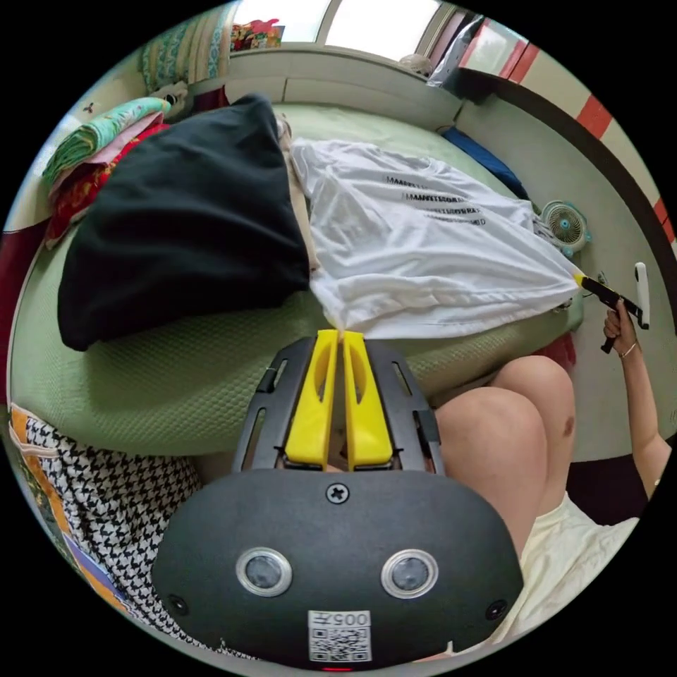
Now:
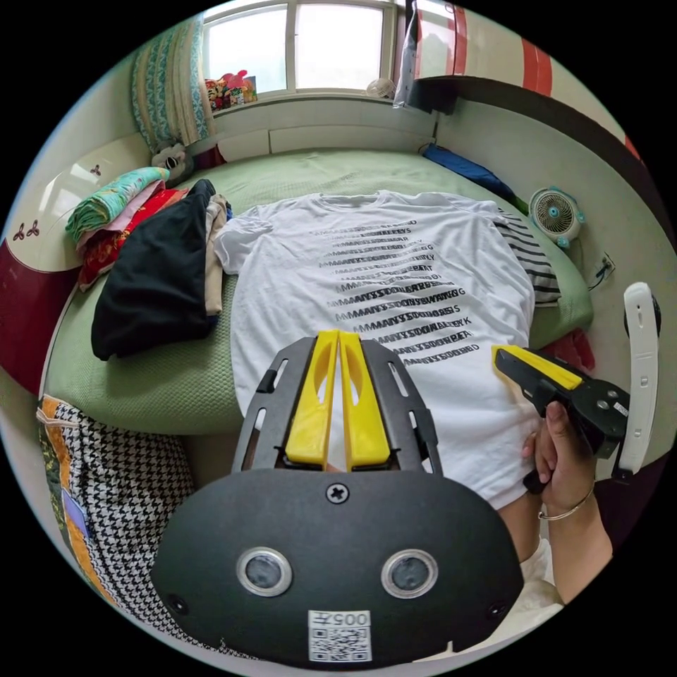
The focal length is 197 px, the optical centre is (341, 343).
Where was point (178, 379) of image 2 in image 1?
[241, 374]
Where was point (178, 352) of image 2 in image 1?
[231, 329]
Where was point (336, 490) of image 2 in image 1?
on the gripper
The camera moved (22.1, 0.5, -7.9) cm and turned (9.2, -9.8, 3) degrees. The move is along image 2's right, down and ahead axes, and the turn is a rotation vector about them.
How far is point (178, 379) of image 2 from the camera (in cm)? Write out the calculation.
Match in image 1: (241, 374)
Lens distortion: too large to triangulate
Depth by eye ≈ 27.9 cm
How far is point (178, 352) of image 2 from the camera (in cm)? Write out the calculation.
Match in image 1: (231, 329)
Lens distortion: too large to triangulate
Depth by eye ≈ 29.5 cm
